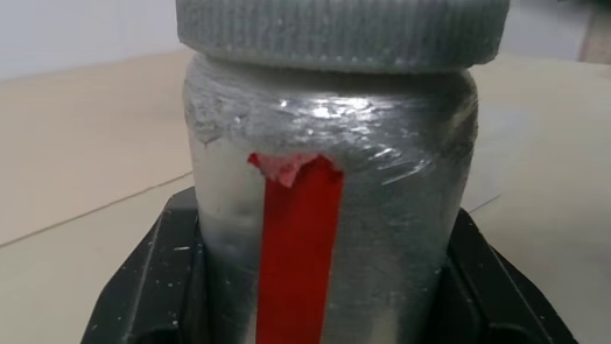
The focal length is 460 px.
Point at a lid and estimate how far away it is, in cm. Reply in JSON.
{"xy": [341, 15], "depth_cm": 5.2}
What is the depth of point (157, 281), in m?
0.06
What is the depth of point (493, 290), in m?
0.06
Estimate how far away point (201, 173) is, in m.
0.07
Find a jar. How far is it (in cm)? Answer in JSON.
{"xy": [334, 273], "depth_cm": 6.2}
